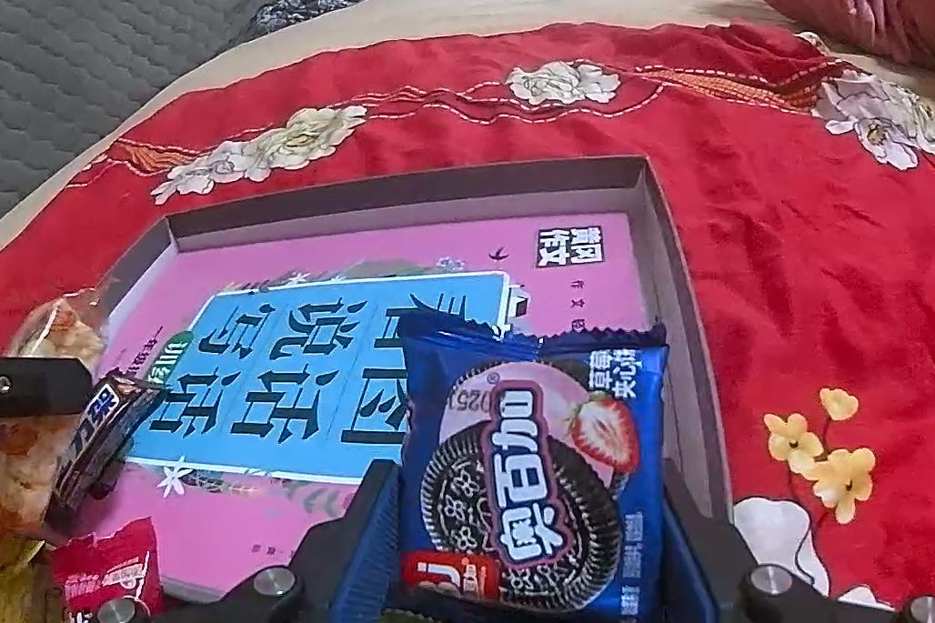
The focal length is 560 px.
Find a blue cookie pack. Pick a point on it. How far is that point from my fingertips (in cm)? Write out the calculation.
Where the fingertips would meet: at (529, 482), depth ≈ 12.9 cm
Blue cookie pack: at (533, 449), depth ≈ 10.5 cm
Ahead = object depth - fingertip depth = 10.5 - 12.9 = -2.4 cm
Right of the fingertips ≈ 0.0 cm
Down from the fingertips ≈ -1.3 cm
Straight-line distance = sqrt(ahead^2 + right^2 + down^2) = sqrt((-2.4)^2 + 0.0^2 + (-1.3)^2) = 2.7 cm
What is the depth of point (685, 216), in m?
0.27
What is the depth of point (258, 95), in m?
0.54
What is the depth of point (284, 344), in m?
0.23
